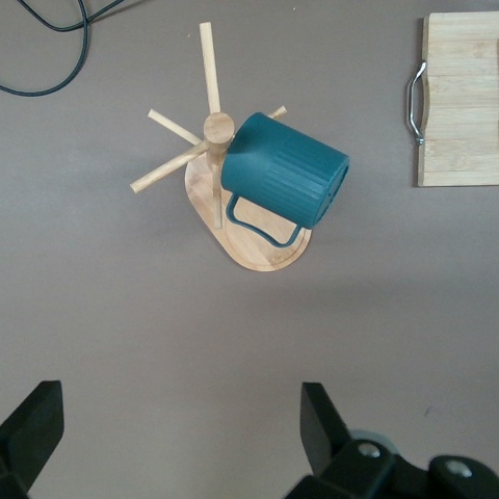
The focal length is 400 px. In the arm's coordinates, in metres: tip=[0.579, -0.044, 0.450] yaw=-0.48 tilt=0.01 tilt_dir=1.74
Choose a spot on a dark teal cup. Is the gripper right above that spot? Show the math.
Dark teal cup: at (287, 172)
Where the gripper would land: (202, 270)
Offset right in the image ≈ 0.082 m
Offset up in the image ≈ 0.116 m
Image right, in the arm's axes = (cos(yaw), sin(yaw)) = (cos(-0.48), sin(-0.48)) = (0.887, -0.462)
Image up, in the arm's axes = (-sin(yaw), cos(yaw)) = (0.462, 0.887)
Move = offset right · image right + offset up · image up = 0.082 · (0.887, -0.462) + 0.116 · (0.462, 0.887) = (0.126, 0.065) m
Goal = tip + move = (0.579, -0.044) + (0.126, 0.065) = (0.705, 0.021) m
Distance to move = √(0.126² + 0.065²) = 0.142 m
Lined up (within 0.02 m)? 0.142 ≥ 0.02, so no
